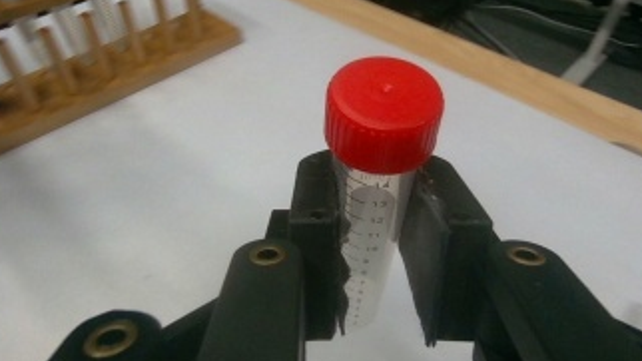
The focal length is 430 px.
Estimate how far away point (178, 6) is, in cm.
49.1
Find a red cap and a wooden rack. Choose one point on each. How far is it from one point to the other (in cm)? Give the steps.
Red cap: pixel (383, 94), depth ~ 7.0 cm
Wooden rack: pixel (10, 112), depth ~ 33.0 cm
Difference across the image ~ 25.4 cm
Depth difference = 33.0 - 7.0 = 26.0 cm
Distance = sqrt(difference across the image**2 + depth difference**2) = sqrt(25.4**2 + 26.0**2) = 36.3 cm
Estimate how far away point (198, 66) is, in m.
0.406
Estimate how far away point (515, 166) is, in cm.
32.6
